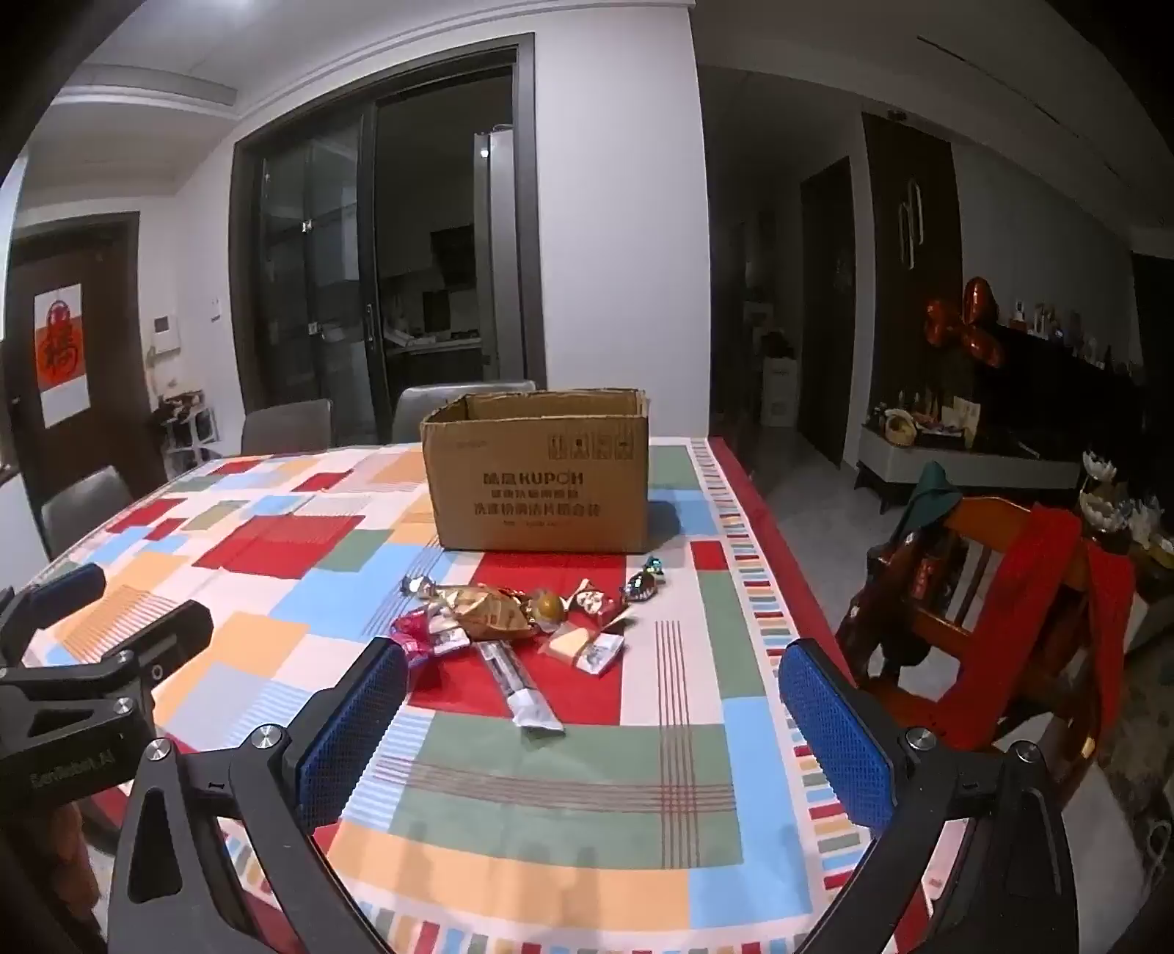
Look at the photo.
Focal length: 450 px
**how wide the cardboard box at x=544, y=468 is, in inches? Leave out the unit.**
9.1

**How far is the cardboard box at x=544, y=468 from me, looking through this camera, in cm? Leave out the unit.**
44.7

